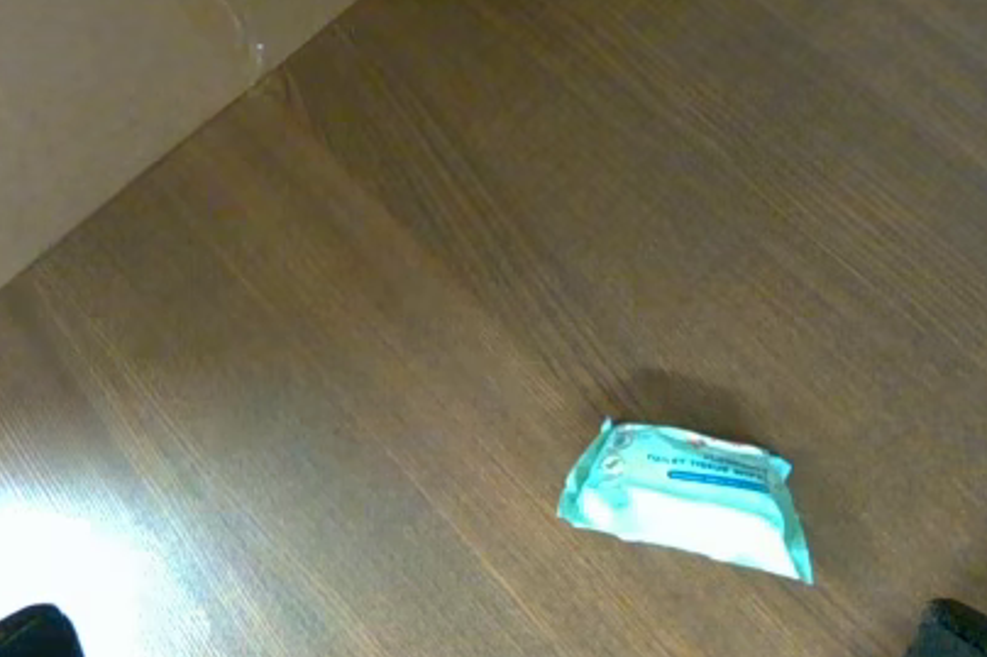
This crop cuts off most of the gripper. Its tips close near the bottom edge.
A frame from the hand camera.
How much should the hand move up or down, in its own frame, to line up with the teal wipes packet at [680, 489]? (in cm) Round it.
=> It's 15 cm down in the gripper's frame.
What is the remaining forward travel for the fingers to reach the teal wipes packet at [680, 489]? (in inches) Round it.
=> Roughly 10 in ahead of the tips.
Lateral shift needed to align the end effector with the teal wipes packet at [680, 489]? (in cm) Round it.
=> Something like 8 cm to the right.
